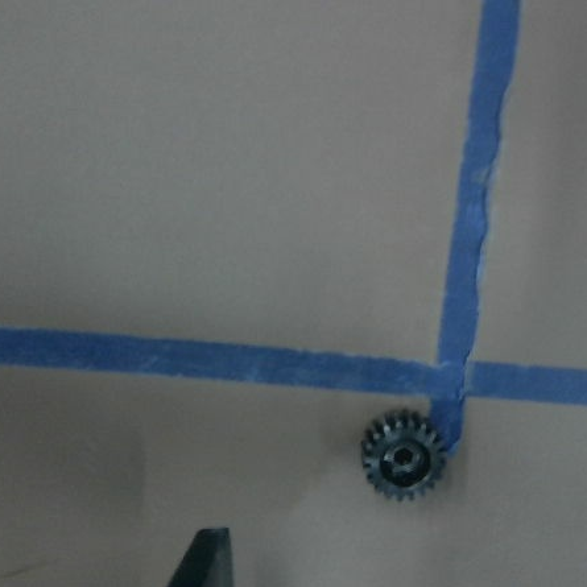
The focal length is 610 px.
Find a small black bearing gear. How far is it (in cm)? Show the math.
Location: (405, 451)
Endpoints: (382, 415), (421, 493)
Apparent size = √((421 − 382)² + (493 − 415)²) = 87 px
Physical size ≈ 2.2 cm
Depth = focal length × physical size / apparent size = 610 × 2.2 / 87 = 15.4 cm
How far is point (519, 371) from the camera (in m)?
0.164
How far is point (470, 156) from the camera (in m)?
0.153
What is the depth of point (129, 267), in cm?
15.3
